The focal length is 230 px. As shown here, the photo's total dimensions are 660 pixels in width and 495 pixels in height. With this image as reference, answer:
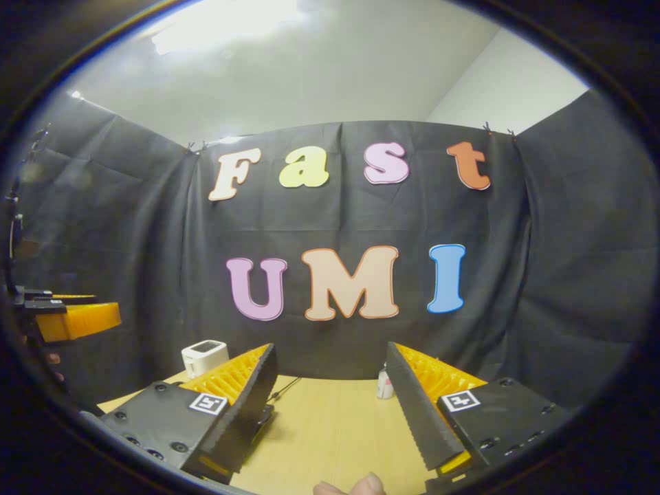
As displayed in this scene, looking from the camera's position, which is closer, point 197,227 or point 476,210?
point 476,210

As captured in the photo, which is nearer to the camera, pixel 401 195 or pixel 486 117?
pixel 401 195

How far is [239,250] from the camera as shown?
905 mm

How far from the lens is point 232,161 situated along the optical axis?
0.974 metres

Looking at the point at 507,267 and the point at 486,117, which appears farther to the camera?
the point at 486,117

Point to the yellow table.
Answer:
(330, 440)

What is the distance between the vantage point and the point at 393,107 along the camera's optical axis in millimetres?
1927

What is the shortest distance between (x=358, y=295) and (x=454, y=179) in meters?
0.696

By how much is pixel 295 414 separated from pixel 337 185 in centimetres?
99.6

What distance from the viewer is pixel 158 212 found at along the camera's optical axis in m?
0.800

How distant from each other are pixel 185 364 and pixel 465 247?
124.3 cm

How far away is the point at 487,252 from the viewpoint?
0.763 meters

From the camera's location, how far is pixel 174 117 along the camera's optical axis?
156.7 cm

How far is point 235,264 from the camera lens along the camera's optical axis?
889 millimetres

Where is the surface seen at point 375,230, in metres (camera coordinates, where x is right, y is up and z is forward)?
(0.176, 0.074, 0.835)

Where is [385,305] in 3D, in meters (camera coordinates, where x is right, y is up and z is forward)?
(0.211, -0.251, 0.798)

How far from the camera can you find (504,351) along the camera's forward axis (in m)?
0.685

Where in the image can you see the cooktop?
(266, 414)

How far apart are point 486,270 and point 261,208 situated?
1011 mm
